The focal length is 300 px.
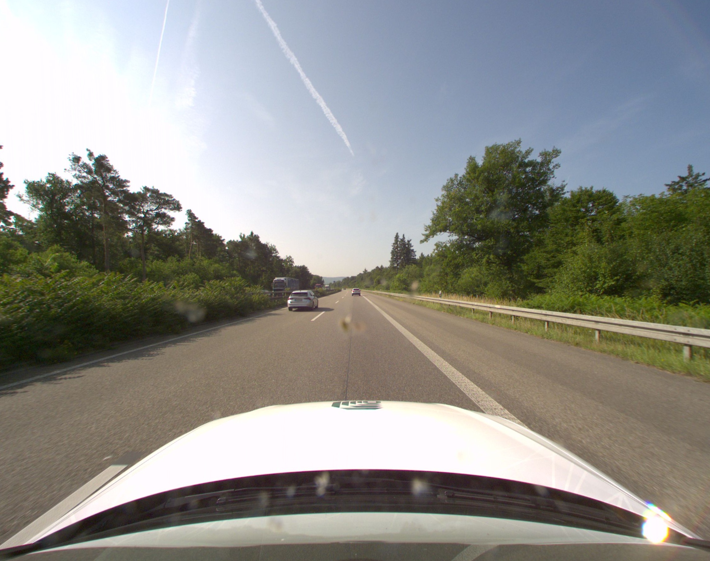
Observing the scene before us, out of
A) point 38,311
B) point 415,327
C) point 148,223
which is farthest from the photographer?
point 148,223

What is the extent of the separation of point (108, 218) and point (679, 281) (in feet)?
172

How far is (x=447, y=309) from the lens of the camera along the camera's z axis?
18072 millimetres

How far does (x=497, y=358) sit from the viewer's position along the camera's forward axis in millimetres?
6519

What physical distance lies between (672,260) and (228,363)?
60.8ft

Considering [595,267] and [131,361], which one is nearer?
[131,361]

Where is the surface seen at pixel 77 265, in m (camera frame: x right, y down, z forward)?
(-37.18, -1.89, 39.87)

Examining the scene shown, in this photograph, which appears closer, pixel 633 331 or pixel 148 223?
pixel 633 331

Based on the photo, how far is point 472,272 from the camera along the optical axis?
4970 centimetres

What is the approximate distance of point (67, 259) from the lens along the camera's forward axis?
3448 centimetres

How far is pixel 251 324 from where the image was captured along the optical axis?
13.6 meters

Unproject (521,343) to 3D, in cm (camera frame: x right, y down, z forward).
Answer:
(448, 170, 810)

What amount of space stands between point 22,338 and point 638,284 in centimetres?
1904

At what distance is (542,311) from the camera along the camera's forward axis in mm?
9759

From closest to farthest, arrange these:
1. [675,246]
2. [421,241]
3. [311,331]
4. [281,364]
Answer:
[281,364] → [311,331] → [675,246] → [421,241]

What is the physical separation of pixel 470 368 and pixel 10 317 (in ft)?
30.0

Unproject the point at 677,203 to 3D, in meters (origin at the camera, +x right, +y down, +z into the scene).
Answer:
(27.61, -6.45, 26.21)

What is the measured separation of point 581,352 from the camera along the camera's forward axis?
22.8 ft

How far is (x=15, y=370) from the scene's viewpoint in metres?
5.73

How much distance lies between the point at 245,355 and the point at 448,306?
47.6 feet

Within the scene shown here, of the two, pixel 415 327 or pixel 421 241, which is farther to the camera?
pixel 421 241

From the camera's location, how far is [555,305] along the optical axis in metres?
10.5

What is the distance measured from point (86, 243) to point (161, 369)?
5878 cm
